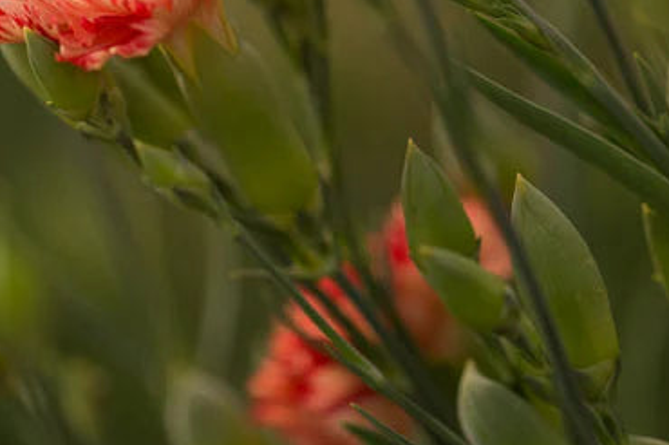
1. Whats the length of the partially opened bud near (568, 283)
27 mm.
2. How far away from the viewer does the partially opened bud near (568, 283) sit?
288 mm.
